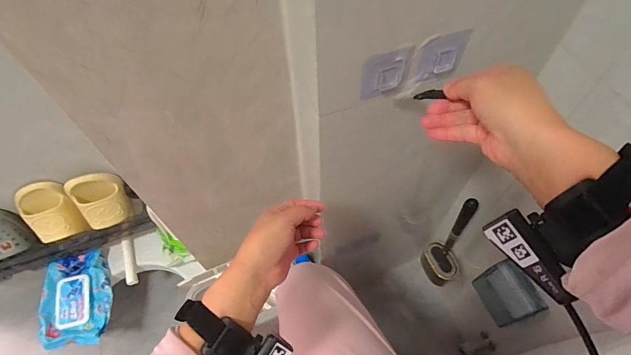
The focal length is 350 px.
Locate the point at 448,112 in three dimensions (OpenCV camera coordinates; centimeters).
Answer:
(12.3, -6.0, 32.5)

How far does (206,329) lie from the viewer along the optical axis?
30.6 centimetres

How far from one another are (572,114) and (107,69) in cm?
53.6

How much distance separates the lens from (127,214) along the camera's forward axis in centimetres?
85.6

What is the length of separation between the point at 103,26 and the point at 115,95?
78mm

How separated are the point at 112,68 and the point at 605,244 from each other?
16.66 inches

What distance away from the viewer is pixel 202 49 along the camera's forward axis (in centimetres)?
36.7

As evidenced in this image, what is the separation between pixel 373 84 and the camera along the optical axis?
368mm

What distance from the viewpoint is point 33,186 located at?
74.0cm

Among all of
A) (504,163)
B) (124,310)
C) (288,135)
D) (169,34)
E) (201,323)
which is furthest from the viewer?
(124,310)

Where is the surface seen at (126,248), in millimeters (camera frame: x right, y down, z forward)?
(-485, 183, 902)

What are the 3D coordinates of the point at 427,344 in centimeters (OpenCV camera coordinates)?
(32.0, 47.6, 100.4)

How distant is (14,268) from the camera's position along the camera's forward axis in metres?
0.840

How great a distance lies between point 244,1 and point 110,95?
17.2cm

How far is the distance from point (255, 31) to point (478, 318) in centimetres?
89.4

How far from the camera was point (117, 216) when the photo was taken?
2.700ft

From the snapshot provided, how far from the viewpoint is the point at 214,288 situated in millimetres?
327

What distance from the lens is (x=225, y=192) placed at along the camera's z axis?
0.581m

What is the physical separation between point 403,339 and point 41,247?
3.193 ft

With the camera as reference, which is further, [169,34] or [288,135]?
[288,135]

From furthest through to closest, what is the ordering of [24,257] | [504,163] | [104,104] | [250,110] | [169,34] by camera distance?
[24,257]
[250,110]
[104,104]
[169,34]
[504,163]

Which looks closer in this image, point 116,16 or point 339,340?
point 116,16

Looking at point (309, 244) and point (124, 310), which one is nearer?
point (309, 244)
